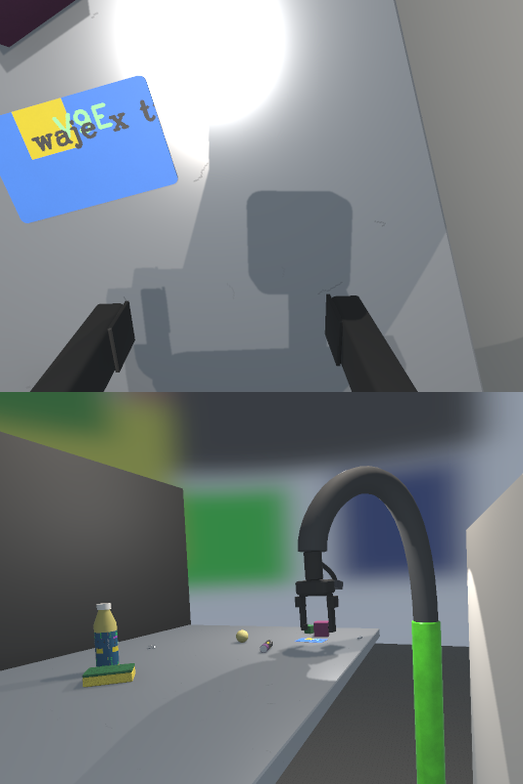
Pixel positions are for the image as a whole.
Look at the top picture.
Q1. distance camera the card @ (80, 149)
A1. approx. 14.3 centimeters

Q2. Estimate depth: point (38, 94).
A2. approx. 13.6 centimeters

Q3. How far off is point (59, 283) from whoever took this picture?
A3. approx. 16.0 centimeters

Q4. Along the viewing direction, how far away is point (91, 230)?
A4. approx. 15.4 centimeters

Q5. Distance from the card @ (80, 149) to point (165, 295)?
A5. approx. 9.0 centimeters

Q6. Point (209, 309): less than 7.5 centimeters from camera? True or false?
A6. false

